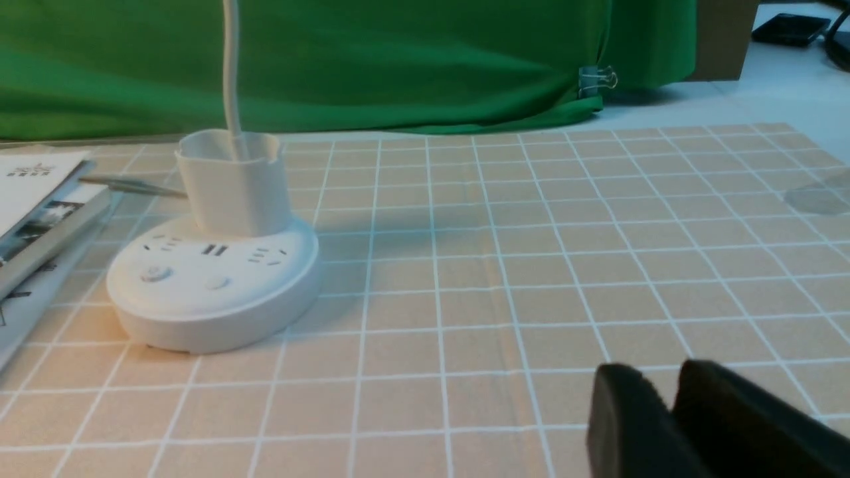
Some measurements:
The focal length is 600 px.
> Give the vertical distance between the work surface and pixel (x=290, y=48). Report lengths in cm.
8.5
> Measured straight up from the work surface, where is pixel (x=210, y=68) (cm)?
7.0
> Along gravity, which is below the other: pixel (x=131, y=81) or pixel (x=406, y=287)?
pixel (x=406, y=287)
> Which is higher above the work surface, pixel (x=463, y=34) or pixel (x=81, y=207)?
pixel (x=463, y=34)
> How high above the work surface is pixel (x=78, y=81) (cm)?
6.3
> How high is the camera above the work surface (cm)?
25.0
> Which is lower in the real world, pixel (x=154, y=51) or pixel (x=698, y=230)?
pixel (x=698, y=230)
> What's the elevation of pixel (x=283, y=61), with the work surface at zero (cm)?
7.2
